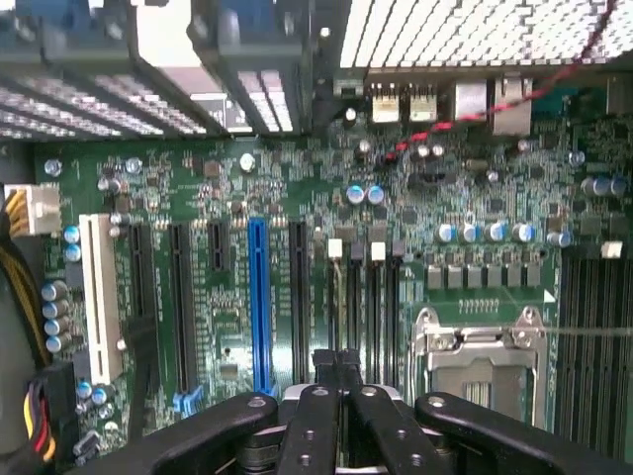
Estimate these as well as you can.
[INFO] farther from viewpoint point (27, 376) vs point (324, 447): Point (27, 376)
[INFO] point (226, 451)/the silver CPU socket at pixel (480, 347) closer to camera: Point (226, 451)
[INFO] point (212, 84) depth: 123 mm
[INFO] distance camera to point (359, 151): 194 mm
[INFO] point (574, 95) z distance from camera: 195 mm
